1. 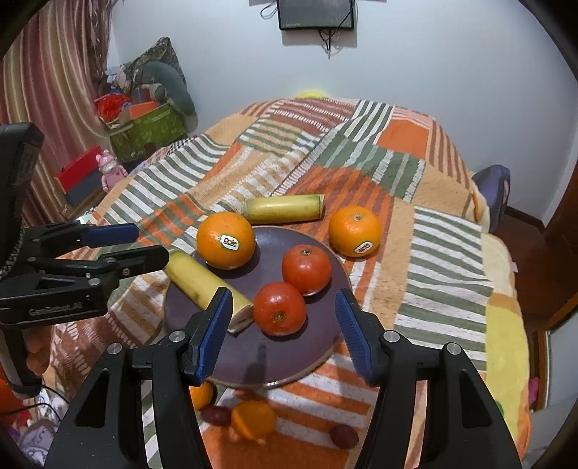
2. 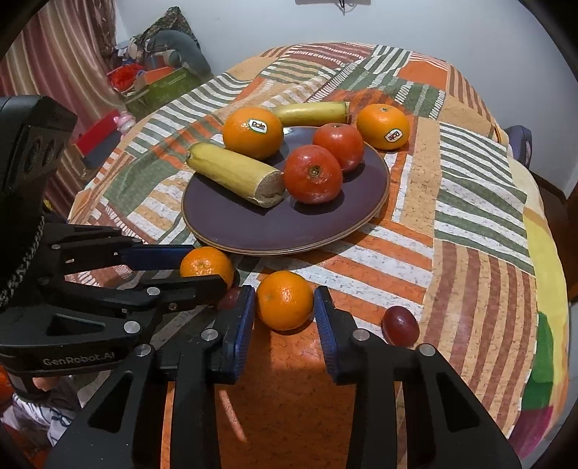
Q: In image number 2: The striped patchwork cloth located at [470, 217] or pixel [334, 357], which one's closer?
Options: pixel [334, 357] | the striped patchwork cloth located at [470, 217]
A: pixel [334, 357]
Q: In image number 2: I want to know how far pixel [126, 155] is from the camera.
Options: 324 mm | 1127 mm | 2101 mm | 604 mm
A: 324 mm
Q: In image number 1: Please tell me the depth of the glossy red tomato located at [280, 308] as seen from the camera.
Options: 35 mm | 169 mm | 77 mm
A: 169 mm
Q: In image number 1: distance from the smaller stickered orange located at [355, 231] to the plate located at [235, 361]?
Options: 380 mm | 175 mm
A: 175 mm
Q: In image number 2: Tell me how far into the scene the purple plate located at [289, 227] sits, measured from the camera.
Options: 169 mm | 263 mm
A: 169 mm
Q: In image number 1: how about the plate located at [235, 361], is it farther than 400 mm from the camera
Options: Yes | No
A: No
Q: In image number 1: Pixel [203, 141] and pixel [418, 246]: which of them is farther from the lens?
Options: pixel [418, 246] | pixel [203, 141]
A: pixel [203, 141]
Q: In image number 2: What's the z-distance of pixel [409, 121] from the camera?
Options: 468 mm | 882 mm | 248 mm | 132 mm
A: 248 mm
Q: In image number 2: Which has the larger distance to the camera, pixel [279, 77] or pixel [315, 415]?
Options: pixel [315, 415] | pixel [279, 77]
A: pixel [279, 77]
